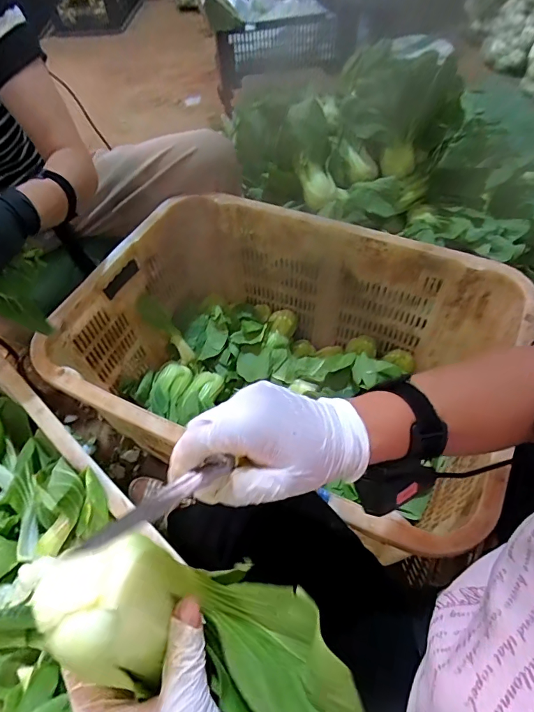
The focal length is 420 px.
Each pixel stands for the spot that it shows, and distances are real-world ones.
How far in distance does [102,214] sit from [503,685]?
0.88 m

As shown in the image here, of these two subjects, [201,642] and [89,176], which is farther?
[89,176]

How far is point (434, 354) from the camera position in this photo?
32.37 inches

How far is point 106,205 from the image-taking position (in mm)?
814

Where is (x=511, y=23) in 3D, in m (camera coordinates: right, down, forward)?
(1.044, -1.411, 1.878)

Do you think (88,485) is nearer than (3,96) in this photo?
Yes

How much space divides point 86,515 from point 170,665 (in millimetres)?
302

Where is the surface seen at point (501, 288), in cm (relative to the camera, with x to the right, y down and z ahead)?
(37.6, -10.8, 68.3)

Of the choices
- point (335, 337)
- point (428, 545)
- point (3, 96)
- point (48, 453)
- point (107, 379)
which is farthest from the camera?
point (335, 337)

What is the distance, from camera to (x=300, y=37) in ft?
5.91

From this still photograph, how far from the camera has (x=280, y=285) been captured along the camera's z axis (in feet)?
3.06

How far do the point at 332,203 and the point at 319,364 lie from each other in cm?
32.0

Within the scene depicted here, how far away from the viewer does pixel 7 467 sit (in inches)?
22.17

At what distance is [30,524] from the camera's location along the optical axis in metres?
0.48

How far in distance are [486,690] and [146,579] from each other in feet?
0.62

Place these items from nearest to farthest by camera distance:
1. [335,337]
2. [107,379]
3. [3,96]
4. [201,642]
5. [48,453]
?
[201,642] < [48,453] < [3,96] < [107,379] < [335,337]

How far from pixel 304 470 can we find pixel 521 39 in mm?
2277

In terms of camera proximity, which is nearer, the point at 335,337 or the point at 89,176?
the point at 89,176

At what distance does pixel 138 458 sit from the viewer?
874 millimetres

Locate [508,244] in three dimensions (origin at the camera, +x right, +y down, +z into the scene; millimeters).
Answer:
(515, -237, 916)

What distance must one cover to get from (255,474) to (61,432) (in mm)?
375

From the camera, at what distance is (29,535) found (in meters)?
0.47

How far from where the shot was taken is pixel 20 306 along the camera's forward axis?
1.837 feet
